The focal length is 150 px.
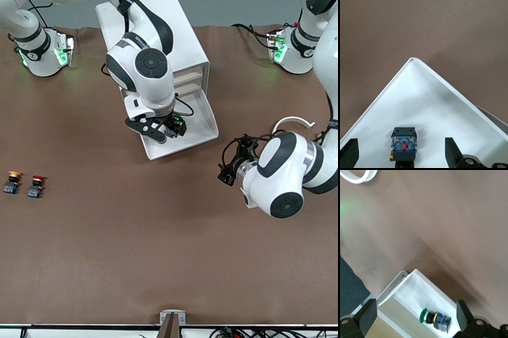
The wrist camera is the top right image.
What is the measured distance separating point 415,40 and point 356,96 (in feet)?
0.534

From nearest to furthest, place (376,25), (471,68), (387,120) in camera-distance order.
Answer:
(387,120)
(376,25)
(471,68)

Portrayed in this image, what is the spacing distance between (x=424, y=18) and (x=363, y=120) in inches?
8.24

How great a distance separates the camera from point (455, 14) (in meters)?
0.281

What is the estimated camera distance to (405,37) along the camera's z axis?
0.278m

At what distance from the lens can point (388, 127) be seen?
225mm

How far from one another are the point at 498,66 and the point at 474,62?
49mm

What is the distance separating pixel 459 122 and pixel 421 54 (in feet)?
0.464

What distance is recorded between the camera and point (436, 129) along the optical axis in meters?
0.235

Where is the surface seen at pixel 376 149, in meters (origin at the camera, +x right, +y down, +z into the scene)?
(-0.078, 0.106, 0.231)

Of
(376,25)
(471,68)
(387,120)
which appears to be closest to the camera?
(387,120)

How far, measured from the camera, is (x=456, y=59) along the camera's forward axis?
29.5cm

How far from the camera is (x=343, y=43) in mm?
268

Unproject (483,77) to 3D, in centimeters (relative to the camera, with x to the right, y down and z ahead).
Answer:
(11.9, -1.3, 30.6)

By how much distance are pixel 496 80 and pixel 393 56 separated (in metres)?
0.212

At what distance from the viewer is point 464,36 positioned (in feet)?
0.948

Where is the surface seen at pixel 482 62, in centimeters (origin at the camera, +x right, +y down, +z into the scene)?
(11.5, -4.1, 30.1)

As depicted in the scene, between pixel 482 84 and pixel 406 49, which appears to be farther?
pixel 482 84

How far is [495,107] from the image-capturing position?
0.319 meters

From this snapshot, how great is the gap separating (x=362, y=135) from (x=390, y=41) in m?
0.174

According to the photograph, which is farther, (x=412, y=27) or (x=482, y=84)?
(x=482, y=84)

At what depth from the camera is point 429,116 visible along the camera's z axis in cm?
23.0
